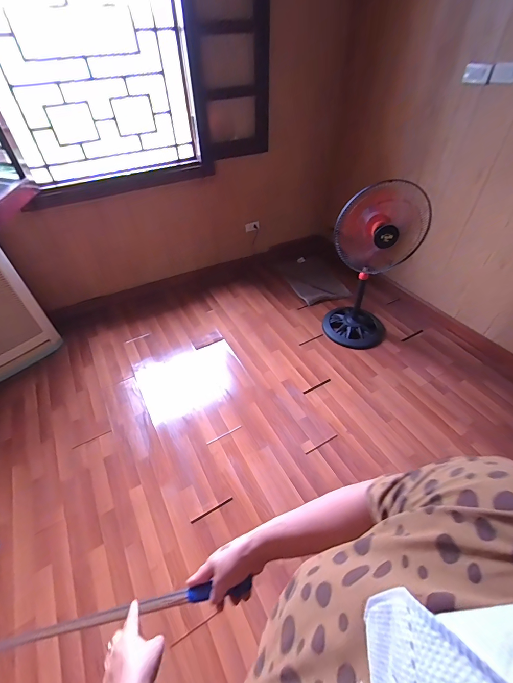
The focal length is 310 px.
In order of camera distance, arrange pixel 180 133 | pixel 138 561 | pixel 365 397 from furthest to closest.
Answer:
pixel 180 133
pixel 365 397
pixel 138 561

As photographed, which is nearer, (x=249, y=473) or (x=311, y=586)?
(x=311, y=586)

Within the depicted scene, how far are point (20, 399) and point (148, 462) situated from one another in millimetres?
863

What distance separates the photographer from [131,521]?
129.2cm

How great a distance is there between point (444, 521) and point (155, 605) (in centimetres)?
53.1

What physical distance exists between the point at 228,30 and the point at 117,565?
2594 mm

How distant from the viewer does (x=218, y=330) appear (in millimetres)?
2023

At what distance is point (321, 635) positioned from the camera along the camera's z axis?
0.833 ft

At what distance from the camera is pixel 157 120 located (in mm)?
1785

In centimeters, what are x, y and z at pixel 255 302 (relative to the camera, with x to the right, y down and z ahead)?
(-0.9, -28.7, 228.5)

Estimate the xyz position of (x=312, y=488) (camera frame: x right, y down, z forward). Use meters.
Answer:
(0.244, 0.643, 1.357)

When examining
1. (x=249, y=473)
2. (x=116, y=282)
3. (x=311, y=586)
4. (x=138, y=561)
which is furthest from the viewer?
(x=116, y=282)

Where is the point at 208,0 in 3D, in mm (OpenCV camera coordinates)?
(-238, -1702, 1552)

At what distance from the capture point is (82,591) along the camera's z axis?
1.138m

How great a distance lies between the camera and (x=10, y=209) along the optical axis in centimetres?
164.3

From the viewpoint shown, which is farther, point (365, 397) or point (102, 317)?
point (102, 317)

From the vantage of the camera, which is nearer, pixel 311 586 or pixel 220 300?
pixel 311 586

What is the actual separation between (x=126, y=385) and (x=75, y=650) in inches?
42.36

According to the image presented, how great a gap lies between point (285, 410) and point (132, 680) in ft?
4.178

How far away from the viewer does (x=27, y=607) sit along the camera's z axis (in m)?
1.103

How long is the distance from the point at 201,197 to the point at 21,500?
207.7 cm

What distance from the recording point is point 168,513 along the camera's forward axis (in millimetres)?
1309

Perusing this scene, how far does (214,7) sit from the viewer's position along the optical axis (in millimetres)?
1578
